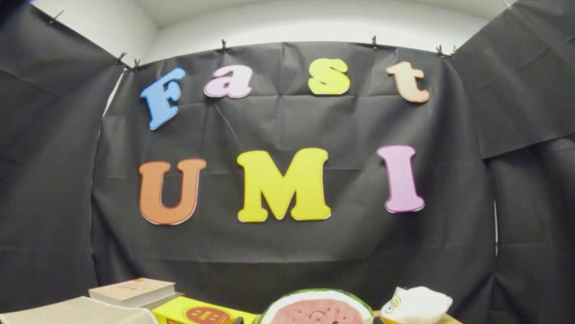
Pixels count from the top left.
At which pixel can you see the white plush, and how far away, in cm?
column 417, row 305, 48 cm
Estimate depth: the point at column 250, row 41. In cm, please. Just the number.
134
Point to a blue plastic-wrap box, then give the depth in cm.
Not found.
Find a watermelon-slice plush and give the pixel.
column 316, row 314
